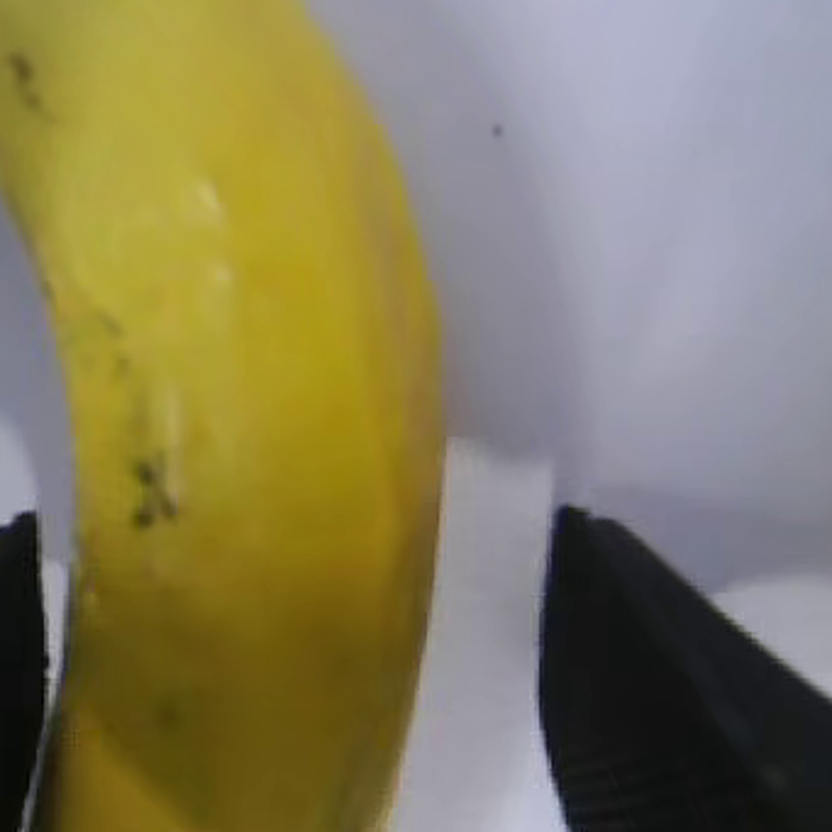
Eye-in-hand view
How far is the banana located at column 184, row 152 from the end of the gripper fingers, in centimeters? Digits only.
5.1
